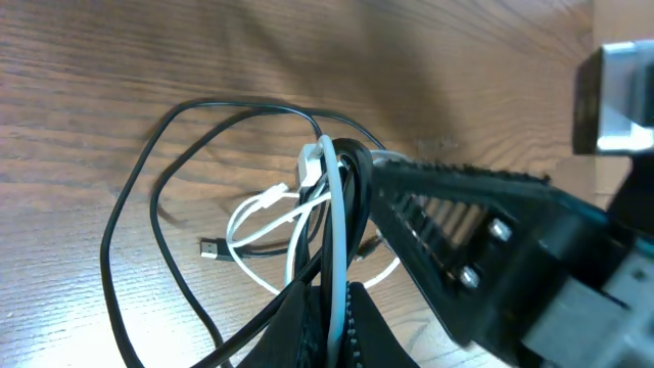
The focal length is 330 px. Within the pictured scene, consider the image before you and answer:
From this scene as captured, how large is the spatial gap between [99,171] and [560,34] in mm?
746

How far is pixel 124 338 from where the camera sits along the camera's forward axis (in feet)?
0.78

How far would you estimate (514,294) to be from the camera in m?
0.11

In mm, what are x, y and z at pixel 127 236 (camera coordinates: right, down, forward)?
(-147, 38, 240)

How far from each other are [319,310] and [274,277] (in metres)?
0.23

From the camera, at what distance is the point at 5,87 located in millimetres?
204

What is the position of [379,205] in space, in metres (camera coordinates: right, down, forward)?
(0.022, 0.009, 0.145)

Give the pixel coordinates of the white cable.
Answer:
(255, 205)

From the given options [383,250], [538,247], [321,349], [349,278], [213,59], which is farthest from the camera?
[383,250]

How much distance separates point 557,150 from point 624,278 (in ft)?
2.00

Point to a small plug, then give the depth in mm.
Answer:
(208, 248), 270 mm

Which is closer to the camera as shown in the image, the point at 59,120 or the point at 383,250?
the point at 59,120

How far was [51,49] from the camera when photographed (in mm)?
216

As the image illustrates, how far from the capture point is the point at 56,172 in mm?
218

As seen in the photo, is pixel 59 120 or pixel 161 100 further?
pixel 161 100

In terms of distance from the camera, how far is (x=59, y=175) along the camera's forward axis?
219mm

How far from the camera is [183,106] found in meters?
0.26

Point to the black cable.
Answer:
(133, 184)

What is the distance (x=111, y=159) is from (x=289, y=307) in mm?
219

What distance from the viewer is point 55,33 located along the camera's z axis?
0.22 m
